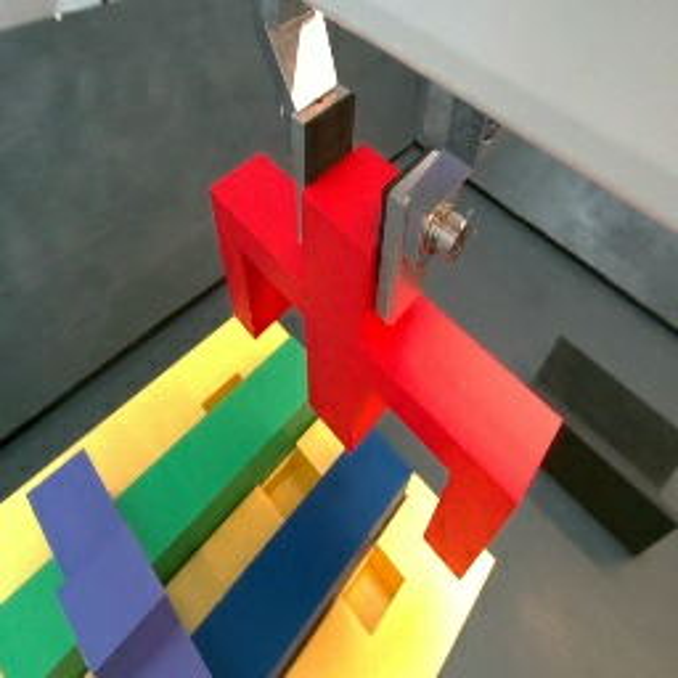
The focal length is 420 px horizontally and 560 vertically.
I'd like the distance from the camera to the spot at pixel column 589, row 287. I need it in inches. ~19.1 inches
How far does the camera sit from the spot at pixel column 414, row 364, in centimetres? ~15.4 centimetres
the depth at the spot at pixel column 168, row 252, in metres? ~0.389 metres
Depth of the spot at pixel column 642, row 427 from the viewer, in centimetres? ~35.4 centimetres
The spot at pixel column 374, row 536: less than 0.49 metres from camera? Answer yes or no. yes
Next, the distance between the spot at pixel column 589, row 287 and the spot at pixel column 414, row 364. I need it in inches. ~17.0 inches
